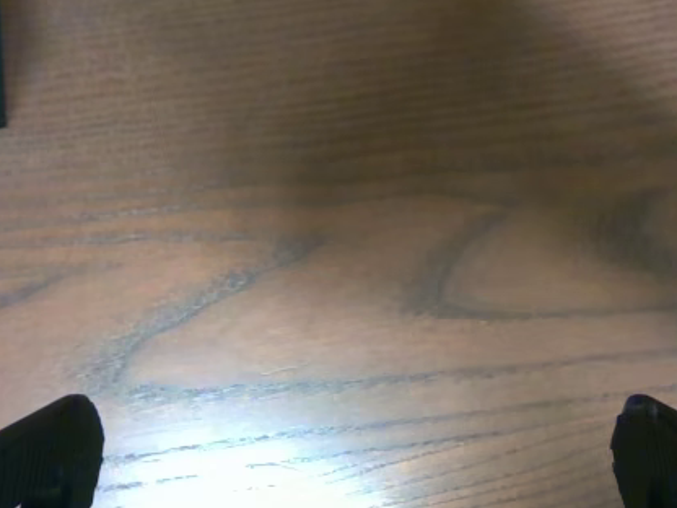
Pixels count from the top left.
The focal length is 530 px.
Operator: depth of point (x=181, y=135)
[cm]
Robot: Around 23.3 centimeters.
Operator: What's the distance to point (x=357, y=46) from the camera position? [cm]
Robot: About 24.0 centimeters.
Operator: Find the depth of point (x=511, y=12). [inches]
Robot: About 9.6 inches from the camera.
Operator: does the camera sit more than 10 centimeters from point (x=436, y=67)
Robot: yes
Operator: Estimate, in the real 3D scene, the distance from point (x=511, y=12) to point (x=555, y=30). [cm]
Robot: Roughly 2.3 centimeters.
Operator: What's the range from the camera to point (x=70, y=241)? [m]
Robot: It's about 0.227 meters away.
